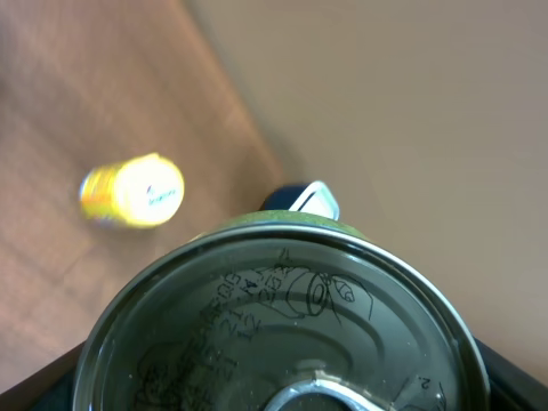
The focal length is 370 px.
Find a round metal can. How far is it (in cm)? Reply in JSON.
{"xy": [279, 319], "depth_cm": 6.9}
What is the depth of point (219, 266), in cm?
6.9
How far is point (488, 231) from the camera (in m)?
0.531
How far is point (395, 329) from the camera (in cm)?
6.9
